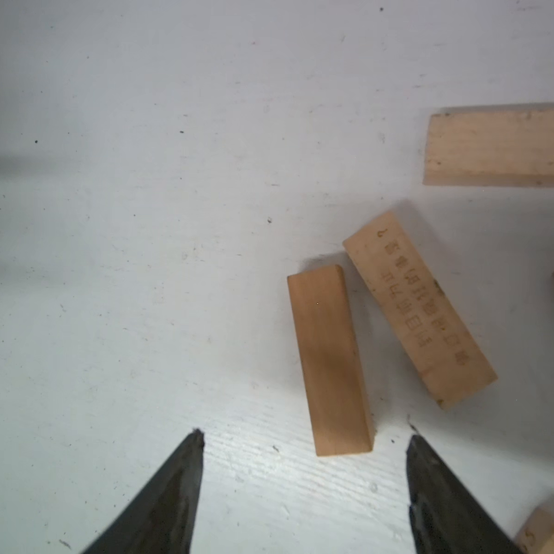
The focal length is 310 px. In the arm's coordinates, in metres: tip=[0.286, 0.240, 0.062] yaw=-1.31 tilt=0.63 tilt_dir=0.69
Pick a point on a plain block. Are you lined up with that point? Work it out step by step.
Plain block: at (328, 360)
Where the gripper would land, going straight down: (326, 413)
Offset right in the picture ≈ 0.001 m
Offset up in the picture ≈ 0.020 m
Picture right, in the arm's axes = (cos(yaw), sin(yaw)) = (cos(-1.31), sin(-1.31)) = (0.258, -0.966)
Picture up, in the arm's axes = (-sin(yaw), cos(yaw)) = (0.966, 0.258)
Move = offset right · picture right + offset up · picture up = 0.001 · (0.258, -0.966) + 0.020 · (0.966, 0.258) = (0.020, 0.004) m
Goal = tip + move = (0.286, 0.240) + (0.020, 0.004) = (0.306, 0.244) m
Distance to move = √(0.020² + 0.004²) = 0.02040 m
Lined up (within 0.02 m)? 0.02040 ≥ 0.02, so no
